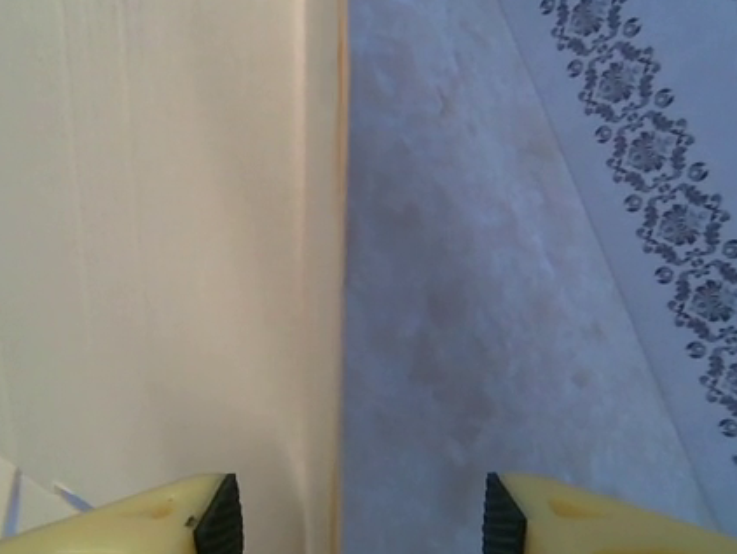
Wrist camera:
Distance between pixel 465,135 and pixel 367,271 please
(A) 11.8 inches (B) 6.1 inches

(B)

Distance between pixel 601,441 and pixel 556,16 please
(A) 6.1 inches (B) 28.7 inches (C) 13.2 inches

(C)

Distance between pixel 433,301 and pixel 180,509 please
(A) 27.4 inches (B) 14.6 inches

(B)

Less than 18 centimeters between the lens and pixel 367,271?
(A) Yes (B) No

(B)

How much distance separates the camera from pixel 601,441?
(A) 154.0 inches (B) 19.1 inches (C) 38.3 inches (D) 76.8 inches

(B)

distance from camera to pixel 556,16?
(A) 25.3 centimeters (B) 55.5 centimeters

(B)

